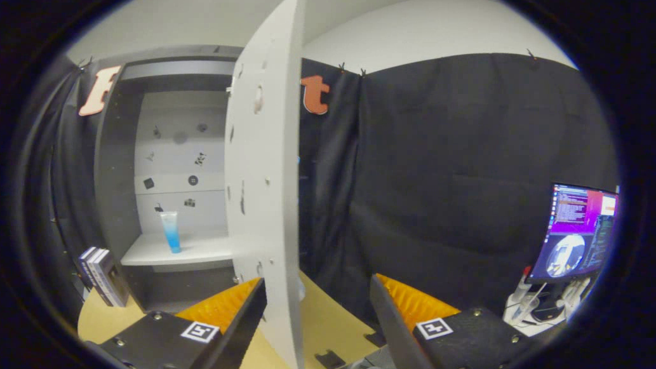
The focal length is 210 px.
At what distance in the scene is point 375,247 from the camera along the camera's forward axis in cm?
106.6

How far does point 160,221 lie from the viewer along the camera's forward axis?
22.41 inches

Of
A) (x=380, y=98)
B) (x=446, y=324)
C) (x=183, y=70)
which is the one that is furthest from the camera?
(x=380, y=98)

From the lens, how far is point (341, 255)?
1.261 metres

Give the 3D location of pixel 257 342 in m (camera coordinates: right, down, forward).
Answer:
(-0.205, 0.533, 0.414)

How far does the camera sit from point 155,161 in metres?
0.568

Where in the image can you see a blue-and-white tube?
(170, 232)

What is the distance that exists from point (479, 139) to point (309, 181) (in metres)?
0.870

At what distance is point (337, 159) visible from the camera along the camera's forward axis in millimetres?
1151

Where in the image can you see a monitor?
(579, 232)

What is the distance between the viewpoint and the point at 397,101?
98.0 cm

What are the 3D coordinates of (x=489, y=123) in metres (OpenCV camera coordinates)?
(0.648, -0.296, 0.617)

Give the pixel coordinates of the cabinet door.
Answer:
(265, 171)

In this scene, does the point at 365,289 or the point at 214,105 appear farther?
the point at 365,289

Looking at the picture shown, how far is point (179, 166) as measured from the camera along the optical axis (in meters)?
0.625

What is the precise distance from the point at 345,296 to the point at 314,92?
1.514 metres

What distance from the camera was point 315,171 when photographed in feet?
3.716

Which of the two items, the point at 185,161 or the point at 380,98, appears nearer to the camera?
the point at 185,161

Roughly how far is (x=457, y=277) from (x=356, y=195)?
752 millimetres

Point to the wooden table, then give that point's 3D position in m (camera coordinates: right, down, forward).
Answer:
[331, 328], at (0.017, 0.505, 0.497)

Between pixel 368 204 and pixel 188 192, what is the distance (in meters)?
0.883
